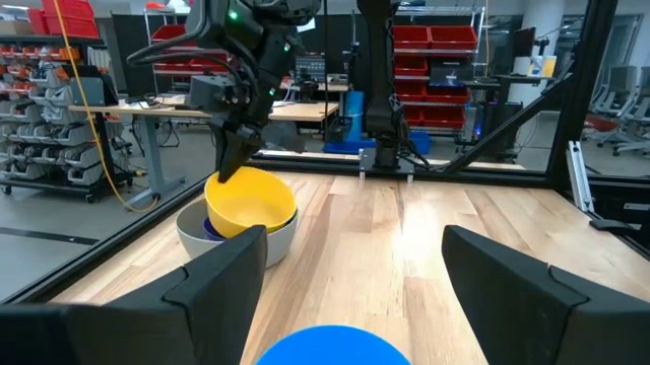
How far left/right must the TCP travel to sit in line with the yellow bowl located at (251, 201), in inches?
Roughly 4.8 in to the left for the yellow bowl located at (251, 201).
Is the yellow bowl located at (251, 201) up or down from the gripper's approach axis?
To aim directly at the yellow bowl located at (251, 201), the end effector must shift, in its own frame, down.
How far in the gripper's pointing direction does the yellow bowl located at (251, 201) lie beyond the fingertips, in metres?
Roughly 0.343 m.
